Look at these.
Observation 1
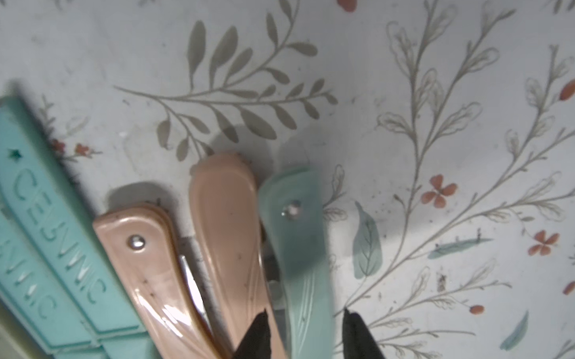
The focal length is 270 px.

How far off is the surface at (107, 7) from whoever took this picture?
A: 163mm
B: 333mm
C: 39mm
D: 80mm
D
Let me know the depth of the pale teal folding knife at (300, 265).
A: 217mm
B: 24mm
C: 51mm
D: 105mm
D
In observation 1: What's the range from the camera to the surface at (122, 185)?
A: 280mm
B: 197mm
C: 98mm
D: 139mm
C
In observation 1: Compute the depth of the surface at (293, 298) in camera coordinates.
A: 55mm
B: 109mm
B
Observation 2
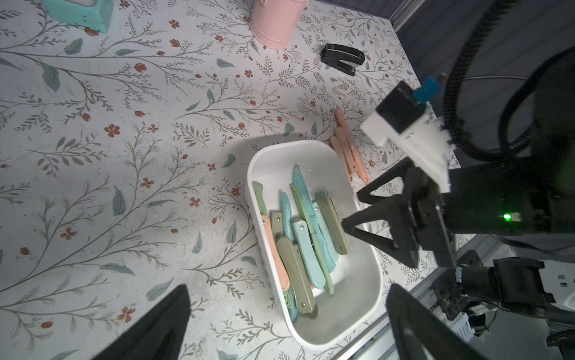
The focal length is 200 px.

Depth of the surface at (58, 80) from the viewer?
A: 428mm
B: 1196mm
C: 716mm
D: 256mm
D
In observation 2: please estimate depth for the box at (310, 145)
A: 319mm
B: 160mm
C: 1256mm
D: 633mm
A
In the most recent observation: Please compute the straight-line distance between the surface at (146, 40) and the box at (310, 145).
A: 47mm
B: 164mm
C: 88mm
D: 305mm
D
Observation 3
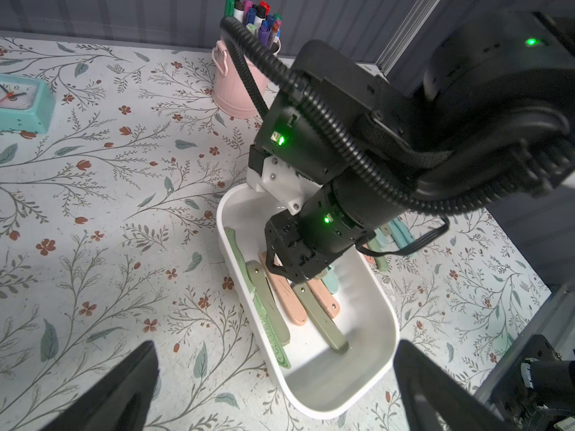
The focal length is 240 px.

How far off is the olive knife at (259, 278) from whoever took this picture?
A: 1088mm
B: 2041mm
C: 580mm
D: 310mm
D
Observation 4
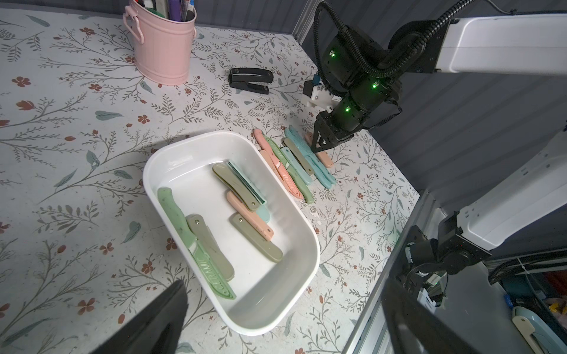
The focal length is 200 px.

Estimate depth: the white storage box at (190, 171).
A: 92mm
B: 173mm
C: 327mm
C
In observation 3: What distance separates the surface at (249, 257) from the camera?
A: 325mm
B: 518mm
A
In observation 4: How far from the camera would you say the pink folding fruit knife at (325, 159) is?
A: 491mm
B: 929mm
A
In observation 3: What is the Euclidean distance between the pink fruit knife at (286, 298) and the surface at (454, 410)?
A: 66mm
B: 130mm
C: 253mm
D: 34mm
C
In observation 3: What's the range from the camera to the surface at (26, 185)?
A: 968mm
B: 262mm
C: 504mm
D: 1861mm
B
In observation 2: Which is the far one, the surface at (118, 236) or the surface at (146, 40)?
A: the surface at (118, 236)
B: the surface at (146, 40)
B
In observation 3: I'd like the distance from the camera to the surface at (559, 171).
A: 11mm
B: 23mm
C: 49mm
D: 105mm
D
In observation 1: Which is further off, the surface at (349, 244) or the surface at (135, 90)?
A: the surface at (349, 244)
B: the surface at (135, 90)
A
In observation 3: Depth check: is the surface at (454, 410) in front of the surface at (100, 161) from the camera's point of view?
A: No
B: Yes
B
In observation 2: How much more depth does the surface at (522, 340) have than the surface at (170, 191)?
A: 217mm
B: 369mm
A
